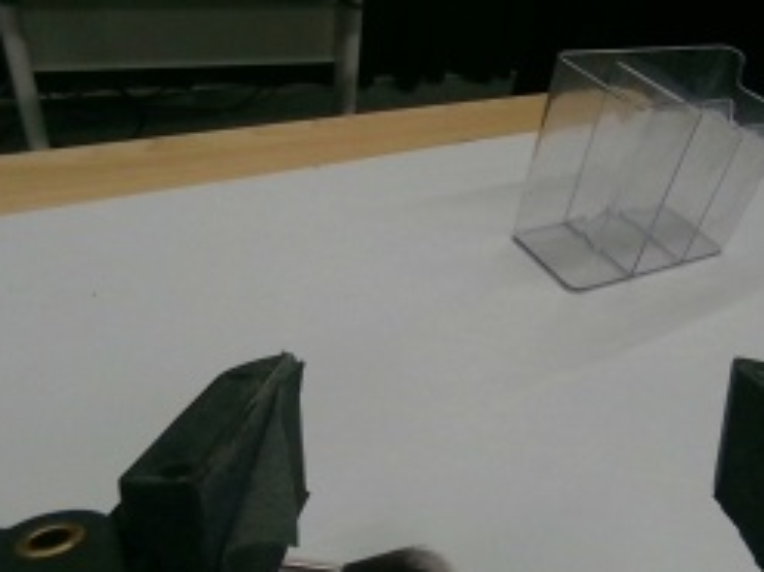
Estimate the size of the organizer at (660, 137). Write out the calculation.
Physical size: about 12.7 cm
Opposite edges: (627, 277), (685, 46)
Apparent size = sqrt((685 - 627)^2 + (277 - 46)^2) = 238 px
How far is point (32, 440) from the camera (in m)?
0.23
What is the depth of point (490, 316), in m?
0.33
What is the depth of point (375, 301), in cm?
32.1
